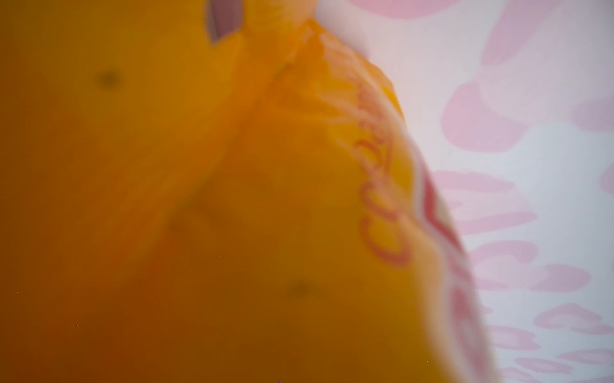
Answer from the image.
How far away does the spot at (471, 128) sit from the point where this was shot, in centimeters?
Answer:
9.1 cm
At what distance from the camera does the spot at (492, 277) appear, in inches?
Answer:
6.2 in
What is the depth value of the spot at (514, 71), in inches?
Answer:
3.0 in
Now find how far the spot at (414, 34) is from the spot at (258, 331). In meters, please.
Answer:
0.095 m
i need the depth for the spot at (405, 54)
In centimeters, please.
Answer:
7.9 cm
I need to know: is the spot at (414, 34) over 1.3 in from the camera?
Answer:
yes
